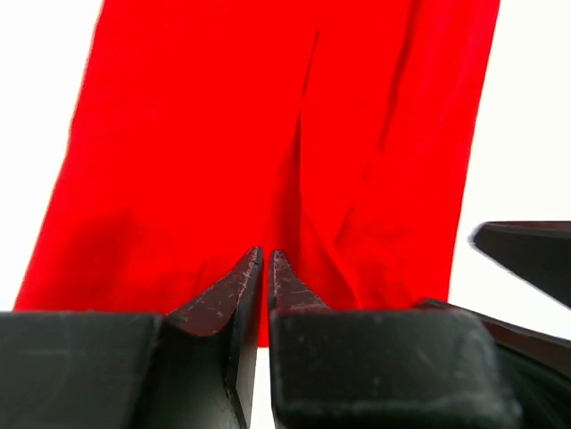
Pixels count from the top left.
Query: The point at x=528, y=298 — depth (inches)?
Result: 9.5 in.
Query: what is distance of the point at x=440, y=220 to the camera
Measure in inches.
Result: 8.3 in.
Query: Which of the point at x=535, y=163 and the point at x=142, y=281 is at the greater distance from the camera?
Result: The point at x=535, y=163.
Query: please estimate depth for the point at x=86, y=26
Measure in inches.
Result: 6.3 in.
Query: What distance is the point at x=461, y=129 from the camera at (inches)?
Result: 8.5 in.
